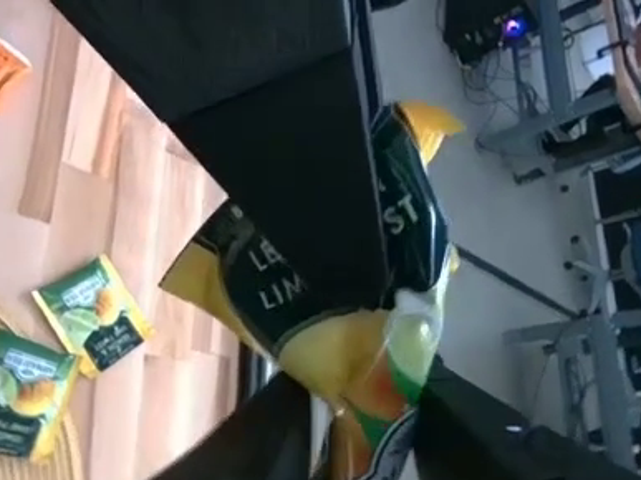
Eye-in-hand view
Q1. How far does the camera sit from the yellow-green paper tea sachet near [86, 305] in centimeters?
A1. 40.3 centimetres

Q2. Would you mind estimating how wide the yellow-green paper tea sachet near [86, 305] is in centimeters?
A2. 6.3 centimetres

